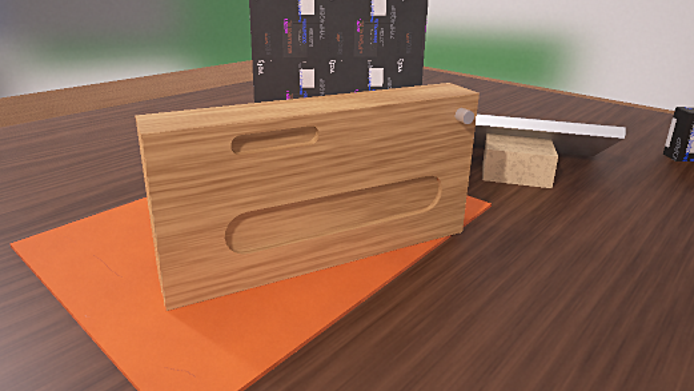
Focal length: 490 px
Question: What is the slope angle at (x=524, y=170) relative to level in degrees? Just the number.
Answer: 90

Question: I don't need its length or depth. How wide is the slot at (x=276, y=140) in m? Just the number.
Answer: 0.01

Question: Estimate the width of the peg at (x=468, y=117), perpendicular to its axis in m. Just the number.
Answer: 0.01

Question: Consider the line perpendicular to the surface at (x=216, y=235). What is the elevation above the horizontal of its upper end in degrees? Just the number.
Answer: 0

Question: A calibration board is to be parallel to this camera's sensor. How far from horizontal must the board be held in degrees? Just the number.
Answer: 64

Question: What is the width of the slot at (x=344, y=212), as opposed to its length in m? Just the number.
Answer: 0.03

